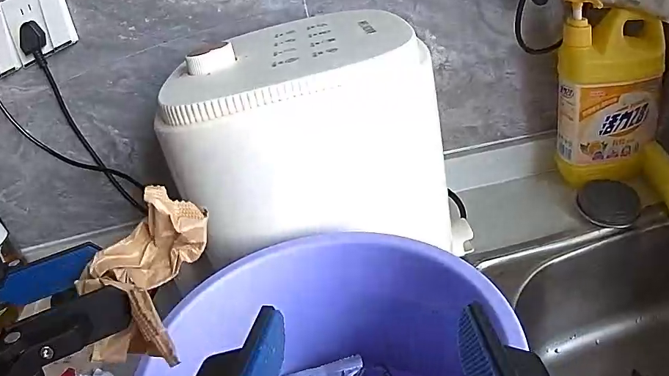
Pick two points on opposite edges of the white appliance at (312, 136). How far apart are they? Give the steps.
True size: about 18.8 cm
Edges: (161, 148), (440, 127)
Size in the image = sqrt((440 - 161)^2 + (148 - 127)^2) = 280 px
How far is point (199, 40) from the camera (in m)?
0.44
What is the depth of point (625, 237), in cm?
45.1
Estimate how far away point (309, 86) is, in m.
0.25
